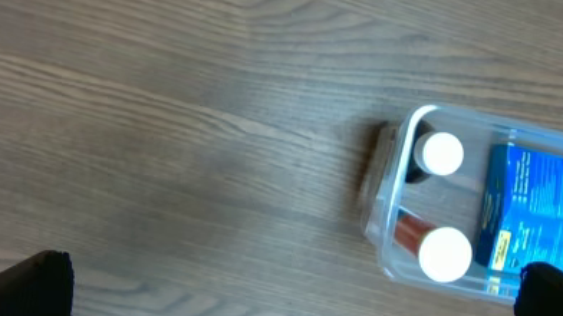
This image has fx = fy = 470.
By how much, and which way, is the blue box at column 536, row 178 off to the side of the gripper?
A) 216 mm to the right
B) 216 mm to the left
A
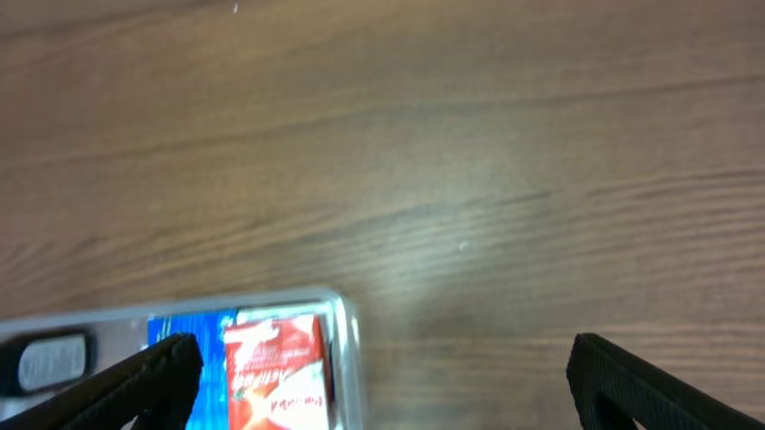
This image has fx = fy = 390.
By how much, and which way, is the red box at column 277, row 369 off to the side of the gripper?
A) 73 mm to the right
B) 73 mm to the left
B
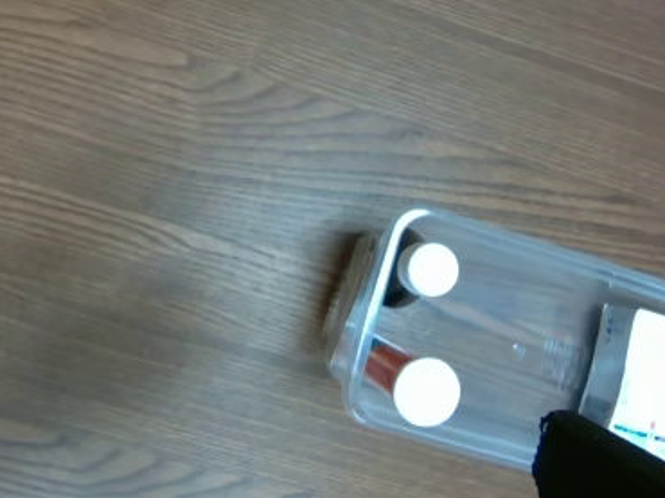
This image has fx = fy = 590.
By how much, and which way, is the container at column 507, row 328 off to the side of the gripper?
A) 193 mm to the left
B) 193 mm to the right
B
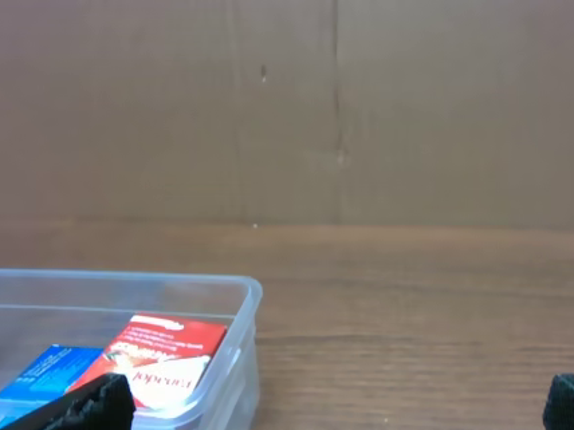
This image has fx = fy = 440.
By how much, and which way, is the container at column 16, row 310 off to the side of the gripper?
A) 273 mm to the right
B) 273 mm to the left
B
